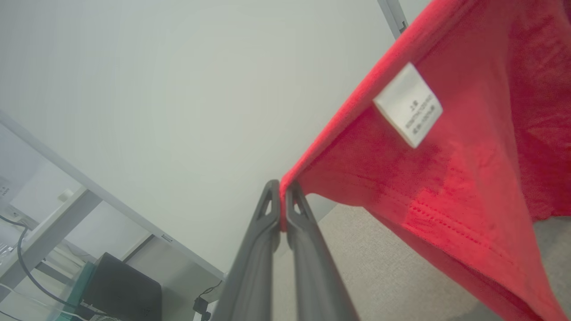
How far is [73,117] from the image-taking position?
497mm

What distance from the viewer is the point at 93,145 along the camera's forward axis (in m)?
0.524

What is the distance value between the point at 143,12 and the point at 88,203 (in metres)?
0.523

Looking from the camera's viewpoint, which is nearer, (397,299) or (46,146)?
(397,299)

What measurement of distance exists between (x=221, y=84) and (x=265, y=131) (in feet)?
0.567

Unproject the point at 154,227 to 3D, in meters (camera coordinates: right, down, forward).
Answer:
(-0.368, 0.205, 0.620)

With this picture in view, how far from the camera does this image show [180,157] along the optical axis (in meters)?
0.592

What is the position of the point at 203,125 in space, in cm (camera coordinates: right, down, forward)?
(-21.5, -8.0, 58.6)

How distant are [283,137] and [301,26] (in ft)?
1.002

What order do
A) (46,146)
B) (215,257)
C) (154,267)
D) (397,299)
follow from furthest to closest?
(154,267) > (215,257) > (46,146) > (397,299)

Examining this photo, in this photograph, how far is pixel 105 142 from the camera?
0.531 metres

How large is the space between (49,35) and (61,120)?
0.184 m

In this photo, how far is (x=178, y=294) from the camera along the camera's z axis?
4.223ft

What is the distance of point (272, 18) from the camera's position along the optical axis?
0.569 m

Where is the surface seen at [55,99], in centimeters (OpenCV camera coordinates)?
(-52.2, -12.7, 47.7)

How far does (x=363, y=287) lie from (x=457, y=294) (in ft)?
0.375

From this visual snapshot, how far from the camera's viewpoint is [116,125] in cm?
52.8

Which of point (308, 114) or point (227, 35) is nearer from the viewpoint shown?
point (227, 35)

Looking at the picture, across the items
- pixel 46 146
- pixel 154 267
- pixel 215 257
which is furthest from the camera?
pixel 154 267

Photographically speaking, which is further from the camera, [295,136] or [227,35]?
[295,136]

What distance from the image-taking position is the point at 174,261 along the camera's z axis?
1.632 meters

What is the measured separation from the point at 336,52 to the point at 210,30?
0.349m

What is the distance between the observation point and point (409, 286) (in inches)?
10.78
